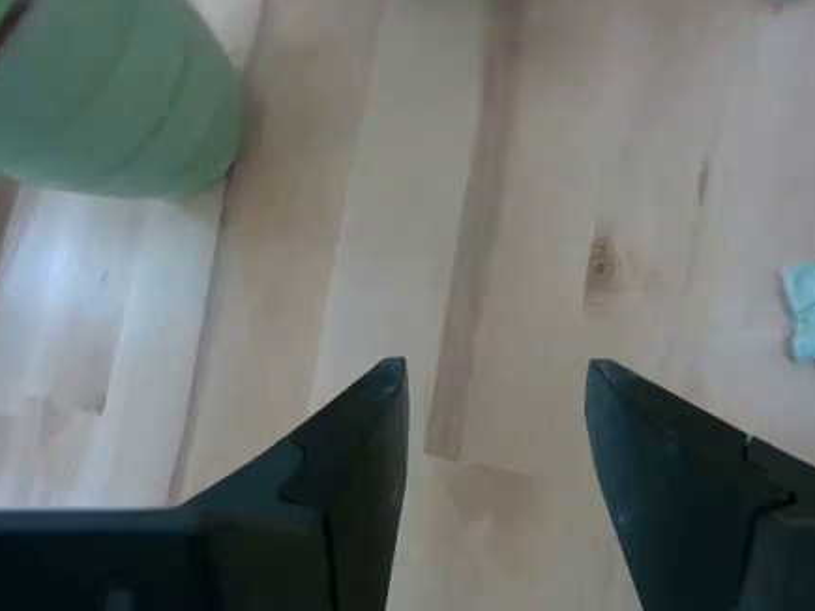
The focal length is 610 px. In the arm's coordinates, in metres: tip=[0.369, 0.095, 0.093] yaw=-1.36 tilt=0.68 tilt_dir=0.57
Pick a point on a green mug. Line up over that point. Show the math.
Green mug: at (62, 59)
Where the gripper would land: (554, 416)
Error right in the image ≈ -0.105 m
Error up in the image ≈ 0.083 m
Image right, in the arm's axes = (cos(yaw), sin(yaw)) = (cos(-1.36), sin(-1.36)) = (0.209, -0.978)
Image up, in the arm's axes = (-sin(yaw), cos(yaw)) = (0.978, 0.209)
Move = error right × image right + error up × image up = -0.105 × (0.209, -0.978) + 0.083 × (0.978, 0.209) = (0.059, 0.120) m
New position = tip + move = (0.369, 0.095) + (0.059, 0.120) = (0.428, 0.215) m
Distance to move = √(0.059² + 0.120²) = 0.134 m
Lined up to begin with (within 0.02 m)? 0.134 ≥ 0.02, so no
